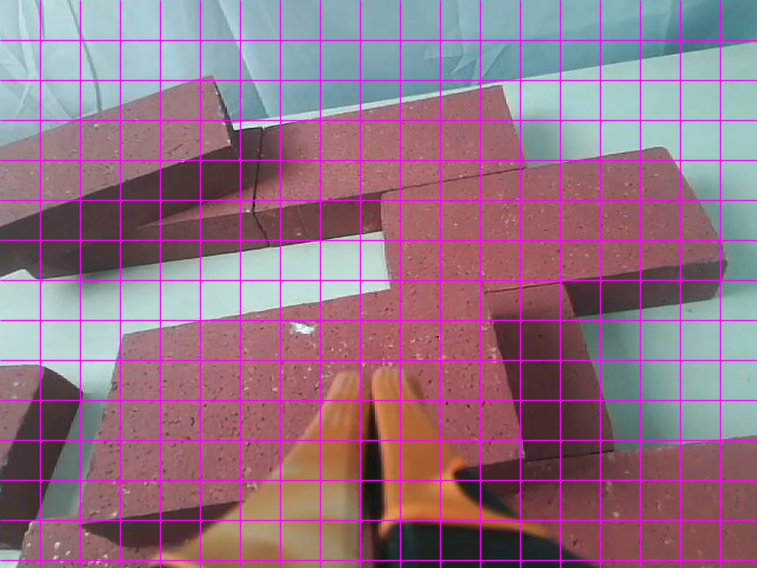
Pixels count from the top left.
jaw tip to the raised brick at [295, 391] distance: 22.5 cm
